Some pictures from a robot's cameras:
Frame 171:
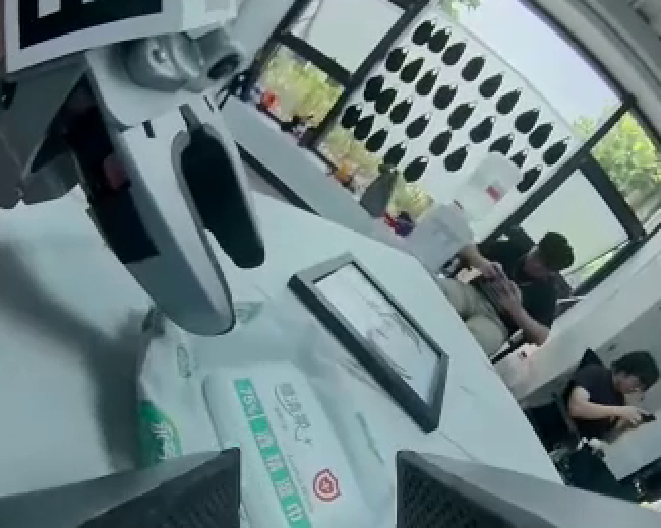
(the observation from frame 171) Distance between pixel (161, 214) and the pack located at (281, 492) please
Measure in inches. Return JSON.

{"estimate_in": 5.1}

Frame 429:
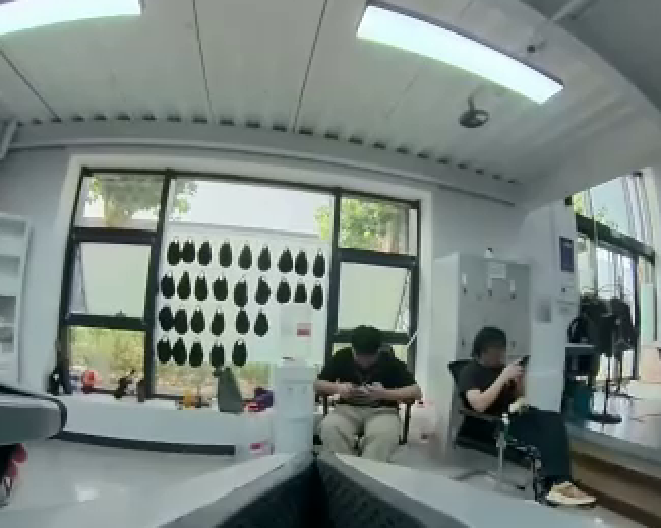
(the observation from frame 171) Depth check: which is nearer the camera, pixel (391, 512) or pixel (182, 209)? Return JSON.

{"estimate": "pixel (182, 209)"}

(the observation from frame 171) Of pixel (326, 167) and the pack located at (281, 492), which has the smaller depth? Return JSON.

{"estimate": "pack located at (281, 492)"}

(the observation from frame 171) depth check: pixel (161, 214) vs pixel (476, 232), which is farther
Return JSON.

{"estimate": "pixel (476, 232)"}

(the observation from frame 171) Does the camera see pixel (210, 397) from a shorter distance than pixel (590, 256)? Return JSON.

{"estimate": true}

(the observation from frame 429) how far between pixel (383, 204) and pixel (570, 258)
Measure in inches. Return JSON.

{"estimate_in": 106.2}

